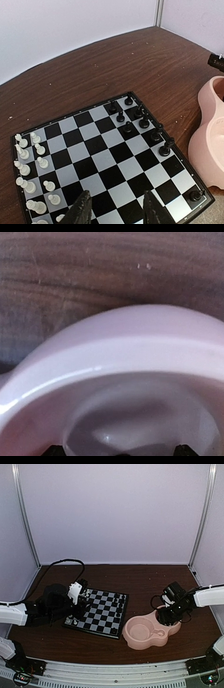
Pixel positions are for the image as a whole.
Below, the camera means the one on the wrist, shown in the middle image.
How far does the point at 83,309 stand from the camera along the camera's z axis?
0.321 ft

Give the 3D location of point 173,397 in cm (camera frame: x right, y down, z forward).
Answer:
(2.9, 2.5, 8.7)

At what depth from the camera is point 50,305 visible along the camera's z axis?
0.100m

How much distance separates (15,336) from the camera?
105mm

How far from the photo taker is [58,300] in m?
0.099

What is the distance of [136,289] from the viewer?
0.093 m

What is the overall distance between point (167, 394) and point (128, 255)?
0.070 metres

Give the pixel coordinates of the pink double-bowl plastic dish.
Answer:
(159, 344)

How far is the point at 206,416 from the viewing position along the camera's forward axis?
0.281ft

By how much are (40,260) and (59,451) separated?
0.329 feet

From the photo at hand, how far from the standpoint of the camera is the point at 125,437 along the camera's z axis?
0.091 m

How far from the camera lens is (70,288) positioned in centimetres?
9.8

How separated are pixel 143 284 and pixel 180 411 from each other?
64mm

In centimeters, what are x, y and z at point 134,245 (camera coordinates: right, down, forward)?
(1.1, -5.0, 9.2)

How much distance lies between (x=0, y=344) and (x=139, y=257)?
0.302 ft
